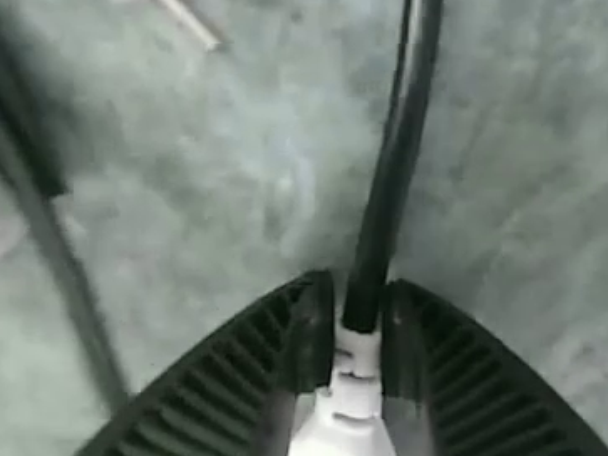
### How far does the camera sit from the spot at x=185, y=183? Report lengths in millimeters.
130 mm

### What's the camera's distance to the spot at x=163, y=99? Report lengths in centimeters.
12.6 cm

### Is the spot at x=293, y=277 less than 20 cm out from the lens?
yes

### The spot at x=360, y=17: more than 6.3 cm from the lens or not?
yes

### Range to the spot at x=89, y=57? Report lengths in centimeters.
12.5 cm

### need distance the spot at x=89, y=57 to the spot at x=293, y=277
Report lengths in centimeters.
4.9 cm

